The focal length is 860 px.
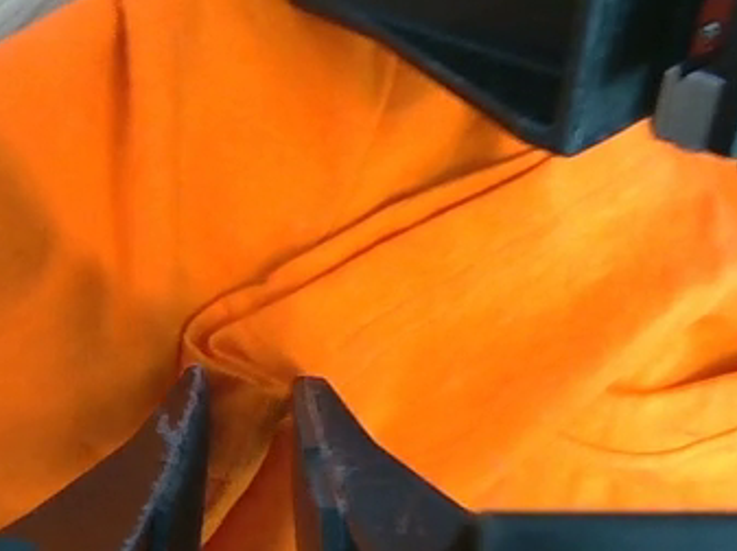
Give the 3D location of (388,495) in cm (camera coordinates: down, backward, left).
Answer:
(2.3, -9.1, -0.2)

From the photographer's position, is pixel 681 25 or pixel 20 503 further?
pixel 20 503

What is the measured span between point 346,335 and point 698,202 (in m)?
0.10

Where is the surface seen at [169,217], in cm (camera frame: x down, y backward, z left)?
(-1.0, -14.5, 3.4)

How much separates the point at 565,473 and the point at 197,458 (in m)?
0.11

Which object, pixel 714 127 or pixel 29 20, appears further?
pixel 29 20

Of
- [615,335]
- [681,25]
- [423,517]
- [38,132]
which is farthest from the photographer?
[615,335]

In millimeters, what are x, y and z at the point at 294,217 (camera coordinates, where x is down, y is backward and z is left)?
(-11, -160, 14)

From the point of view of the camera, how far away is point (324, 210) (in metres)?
0.16

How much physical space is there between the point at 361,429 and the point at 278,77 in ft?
0.24

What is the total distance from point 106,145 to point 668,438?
6.25 inches

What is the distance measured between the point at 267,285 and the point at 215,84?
37 mm

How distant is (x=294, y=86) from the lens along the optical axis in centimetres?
16.0

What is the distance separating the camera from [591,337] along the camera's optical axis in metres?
0.19

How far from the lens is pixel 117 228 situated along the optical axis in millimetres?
142

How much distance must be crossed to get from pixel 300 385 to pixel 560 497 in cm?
9.3

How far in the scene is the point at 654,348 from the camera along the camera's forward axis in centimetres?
20.5

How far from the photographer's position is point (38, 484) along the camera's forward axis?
138 mm

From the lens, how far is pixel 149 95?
0.14 metres

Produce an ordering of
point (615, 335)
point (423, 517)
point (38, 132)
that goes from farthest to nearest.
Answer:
point (615, 335) → point (38, 132) → point (423, 517)

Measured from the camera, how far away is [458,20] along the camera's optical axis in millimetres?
135

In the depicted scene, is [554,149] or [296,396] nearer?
[554,149]

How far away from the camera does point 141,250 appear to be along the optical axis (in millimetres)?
143
